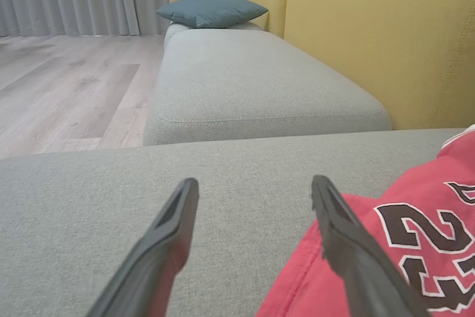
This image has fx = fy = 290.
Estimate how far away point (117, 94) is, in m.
1.612
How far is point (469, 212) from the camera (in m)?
0.252
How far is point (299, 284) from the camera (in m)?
0.205
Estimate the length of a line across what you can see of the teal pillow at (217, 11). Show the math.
Actual size ≈ 65.1 cm
Endpoints: (157, 11), (267, 11)
Size in pixels = 267 − 157 = 110 px
